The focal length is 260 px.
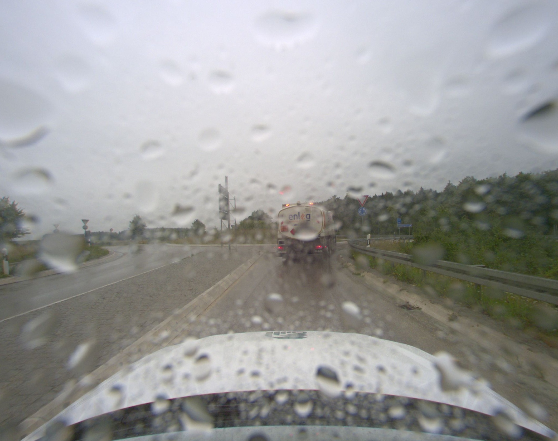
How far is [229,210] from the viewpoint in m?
16.1

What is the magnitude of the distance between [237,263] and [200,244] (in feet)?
59.5

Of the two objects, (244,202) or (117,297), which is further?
(244,202)

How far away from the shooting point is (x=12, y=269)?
10.9 meters

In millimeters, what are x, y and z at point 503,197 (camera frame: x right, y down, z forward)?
(43055, -4313, 48756)

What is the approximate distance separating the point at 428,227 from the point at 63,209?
44.2m

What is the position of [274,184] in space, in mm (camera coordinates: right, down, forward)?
(-235, -1798, 13029)

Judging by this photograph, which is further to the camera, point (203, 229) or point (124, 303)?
point (203, 229)

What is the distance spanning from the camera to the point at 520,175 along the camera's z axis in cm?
4860

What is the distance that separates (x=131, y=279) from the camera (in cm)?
802

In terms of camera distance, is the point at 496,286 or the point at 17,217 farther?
the point at 17,217

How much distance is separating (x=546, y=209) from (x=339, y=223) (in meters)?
58.6

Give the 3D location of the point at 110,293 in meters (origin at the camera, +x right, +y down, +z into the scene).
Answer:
(-3.98, 1.71, 6.00)

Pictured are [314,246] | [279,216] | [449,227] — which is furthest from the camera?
[449,227]

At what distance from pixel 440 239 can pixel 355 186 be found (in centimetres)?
660

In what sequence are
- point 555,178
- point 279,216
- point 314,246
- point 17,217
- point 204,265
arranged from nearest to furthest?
point 204,265 < point 314,246 < point 279,216 < point 17,217 < point 555,178

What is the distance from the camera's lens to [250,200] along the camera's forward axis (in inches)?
512

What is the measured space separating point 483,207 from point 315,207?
65.9 feet

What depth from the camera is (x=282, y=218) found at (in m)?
13.2

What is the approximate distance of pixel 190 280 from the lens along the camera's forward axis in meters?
7.35

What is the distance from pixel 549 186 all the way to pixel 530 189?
8.23ft

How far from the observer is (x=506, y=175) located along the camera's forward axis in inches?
1927

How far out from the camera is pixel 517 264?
30.4 feet
